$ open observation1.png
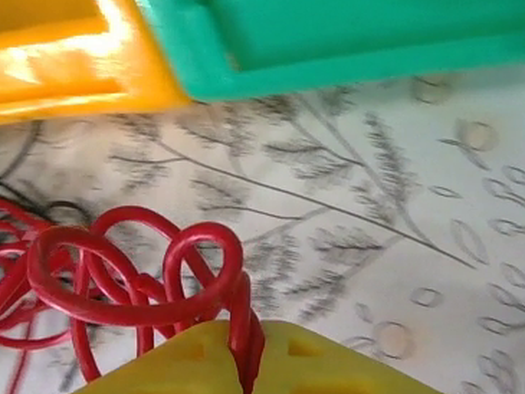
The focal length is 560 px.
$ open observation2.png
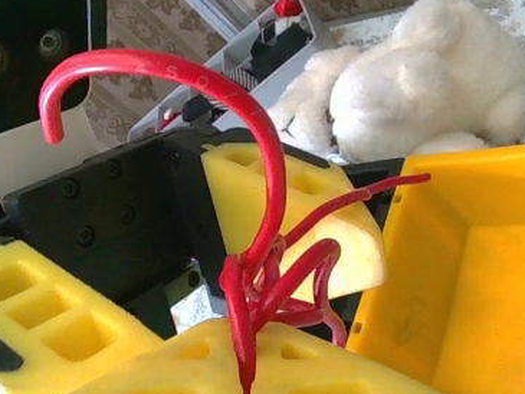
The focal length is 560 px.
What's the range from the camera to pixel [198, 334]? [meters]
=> 0.09
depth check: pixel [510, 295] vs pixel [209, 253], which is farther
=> pixel [510, 295]
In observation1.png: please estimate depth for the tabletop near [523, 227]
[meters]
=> 0.13
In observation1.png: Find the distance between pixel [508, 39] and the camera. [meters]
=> 0.11
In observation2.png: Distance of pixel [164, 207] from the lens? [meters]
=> 0.18
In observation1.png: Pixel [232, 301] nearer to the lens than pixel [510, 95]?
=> yes
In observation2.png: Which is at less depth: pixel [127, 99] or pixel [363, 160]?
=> pixel [363, 160]
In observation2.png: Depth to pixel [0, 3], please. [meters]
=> 0.13
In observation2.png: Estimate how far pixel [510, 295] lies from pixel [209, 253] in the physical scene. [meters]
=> 0.26
